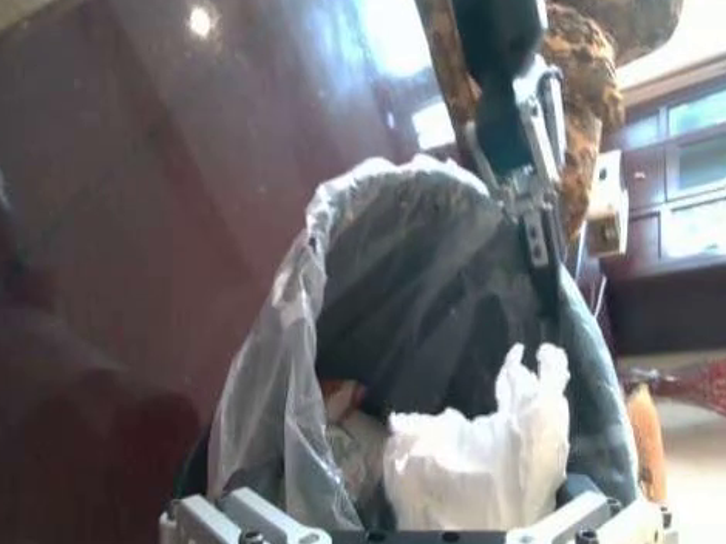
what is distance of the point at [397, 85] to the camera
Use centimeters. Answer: 93.7cm
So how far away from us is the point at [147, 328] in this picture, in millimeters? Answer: 486mm
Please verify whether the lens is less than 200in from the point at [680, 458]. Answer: yep
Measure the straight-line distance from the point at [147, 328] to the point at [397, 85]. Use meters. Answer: 0.604m
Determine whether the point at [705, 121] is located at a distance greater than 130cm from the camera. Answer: yep
